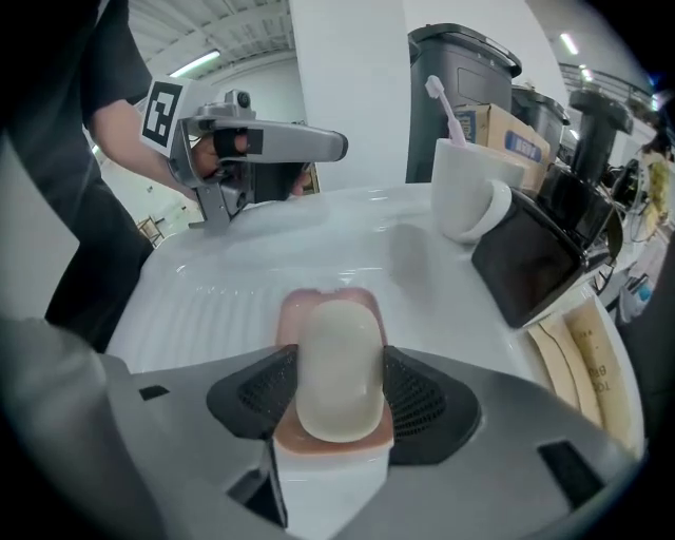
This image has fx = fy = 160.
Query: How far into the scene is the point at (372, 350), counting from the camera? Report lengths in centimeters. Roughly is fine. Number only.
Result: 10
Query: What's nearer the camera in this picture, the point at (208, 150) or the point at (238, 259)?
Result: point at (208, 150)
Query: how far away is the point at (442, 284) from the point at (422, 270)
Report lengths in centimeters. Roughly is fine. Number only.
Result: 2
